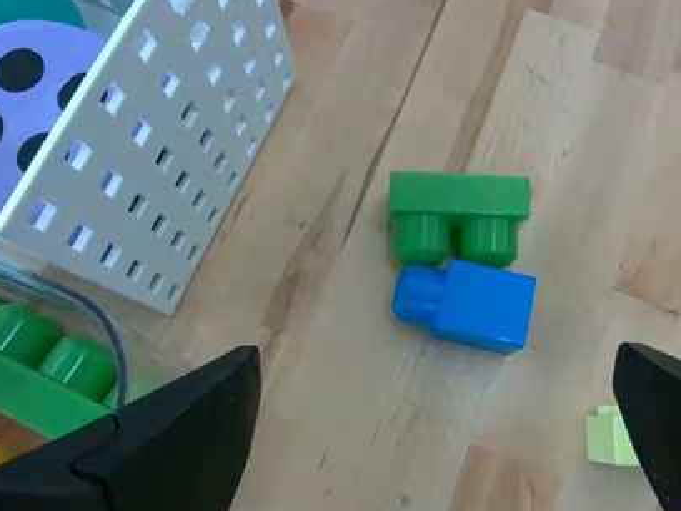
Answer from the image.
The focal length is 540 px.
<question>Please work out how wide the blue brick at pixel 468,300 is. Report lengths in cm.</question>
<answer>3.4</answer>
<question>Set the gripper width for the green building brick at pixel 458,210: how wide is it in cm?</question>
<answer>3.6</answer>
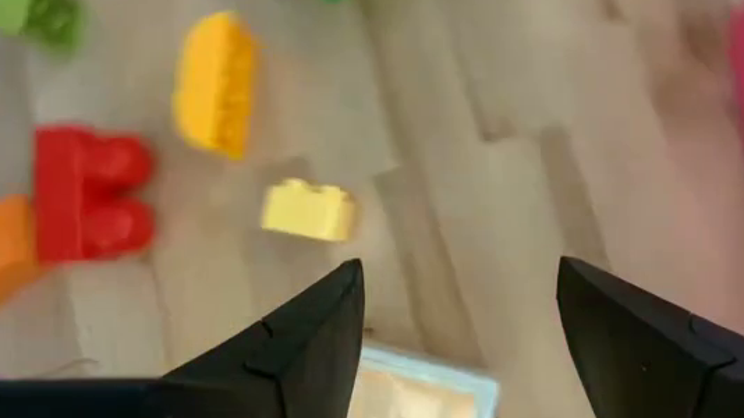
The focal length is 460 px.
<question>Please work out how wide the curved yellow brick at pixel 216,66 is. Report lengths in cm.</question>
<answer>3.6</answer>
